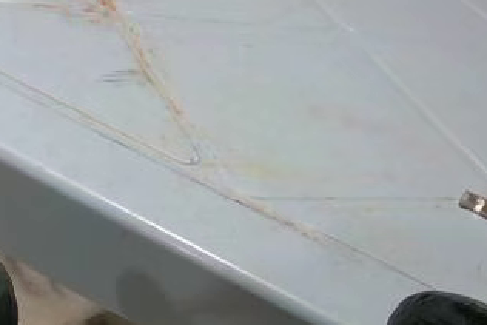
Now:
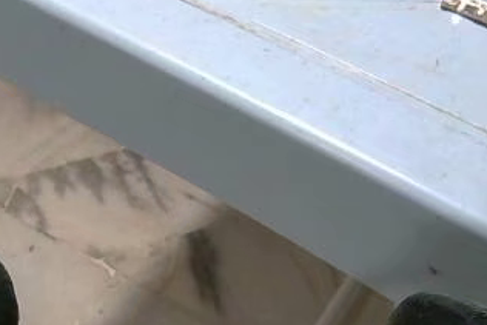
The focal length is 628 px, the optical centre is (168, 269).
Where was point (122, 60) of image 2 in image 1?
[201, 276]
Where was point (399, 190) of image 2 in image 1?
out of view
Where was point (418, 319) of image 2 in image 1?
on the gripper
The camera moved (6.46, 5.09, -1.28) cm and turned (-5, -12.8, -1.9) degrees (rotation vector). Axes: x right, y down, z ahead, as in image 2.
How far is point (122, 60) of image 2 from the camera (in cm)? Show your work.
In image 1: (201, 276)
Lens distortion: small
With the camera's turn undone = (201, 276) rotated by (5, 12.8, 1.9) degrees = (347, 224)
Shift in x = 347 - 122 = 225 px
Pixels from centre = 347 - 168 = 179 px
Depth = (focal length * move right - pixels from centre * move ahead) / shift = (628 * 6.46 - 179 * (-1.28)) / 225 = (4056.88 - (-229.12)) / 225 = 4286 / 225 = 19.0 cm
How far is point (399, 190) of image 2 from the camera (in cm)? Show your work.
In image 1: out of view, so can't triangulate
Depth ≈ 15.9 cm
